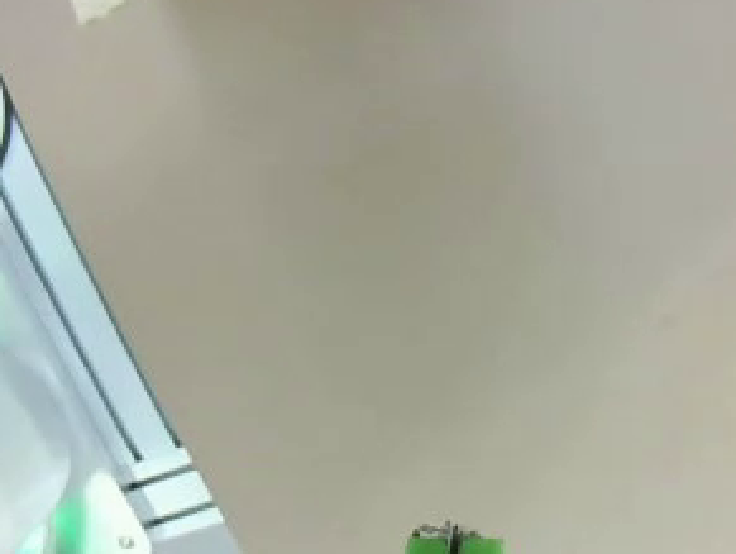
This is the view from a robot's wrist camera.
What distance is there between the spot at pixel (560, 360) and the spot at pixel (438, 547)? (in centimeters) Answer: Around 25.7 cm.
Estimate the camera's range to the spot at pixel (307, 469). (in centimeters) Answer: I'd estimate 39.5 cm.
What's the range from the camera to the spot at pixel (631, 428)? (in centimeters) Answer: I'd estimate 38.6 cm.
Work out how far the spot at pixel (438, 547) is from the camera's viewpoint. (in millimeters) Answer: I'd estimate 130 mm.
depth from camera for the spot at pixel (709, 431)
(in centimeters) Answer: Roughly 38.6 cm from the viewpoint.
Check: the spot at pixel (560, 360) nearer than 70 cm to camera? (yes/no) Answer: Yes
